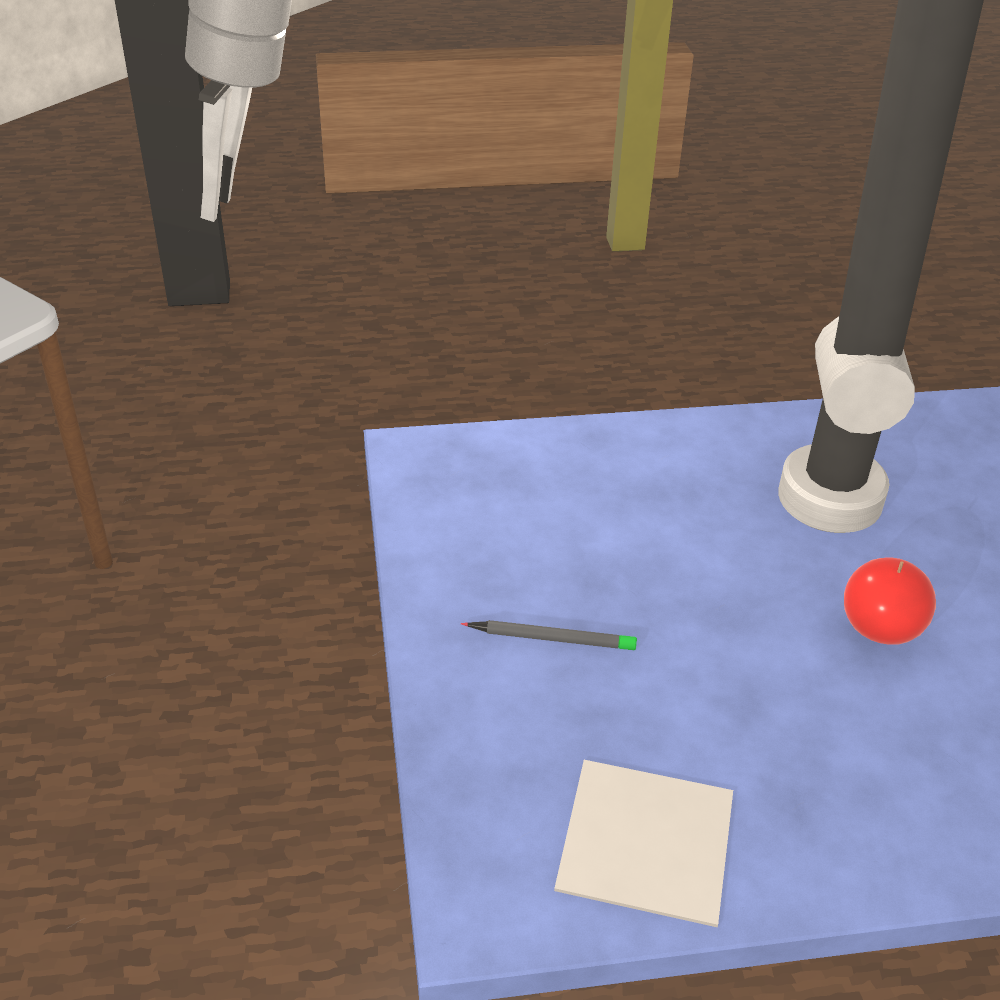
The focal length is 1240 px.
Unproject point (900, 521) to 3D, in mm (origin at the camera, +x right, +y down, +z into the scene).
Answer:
(363, 20, 1122)

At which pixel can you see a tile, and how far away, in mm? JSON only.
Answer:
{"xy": [647, 843], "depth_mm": 855}

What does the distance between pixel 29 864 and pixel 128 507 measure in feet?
2.226

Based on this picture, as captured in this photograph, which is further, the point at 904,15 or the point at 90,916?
the point at 90,916

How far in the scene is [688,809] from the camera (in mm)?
877

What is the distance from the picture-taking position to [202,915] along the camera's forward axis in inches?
59.06

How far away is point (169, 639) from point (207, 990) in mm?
566

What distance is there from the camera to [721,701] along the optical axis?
957mm

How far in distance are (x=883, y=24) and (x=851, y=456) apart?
10.723 ft

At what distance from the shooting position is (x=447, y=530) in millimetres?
1098

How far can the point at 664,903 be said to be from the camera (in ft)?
2.690

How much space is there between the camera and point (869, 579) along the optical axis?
0.978m

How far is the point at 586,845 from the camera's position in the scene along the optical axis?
852mm

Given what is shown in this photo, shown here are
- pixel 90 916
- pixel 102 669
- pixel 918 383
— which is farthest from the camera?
pixel 918 383

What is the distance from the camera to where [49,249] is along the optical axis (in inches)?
105.99

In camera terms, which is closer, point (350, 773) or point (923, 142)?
point (923, 142)

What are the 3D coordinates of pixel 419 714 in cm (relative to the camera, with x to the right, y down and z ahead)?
(-6.1, 16.3, 94.0)

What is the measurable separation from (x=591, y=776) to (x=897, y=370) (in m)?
0.409
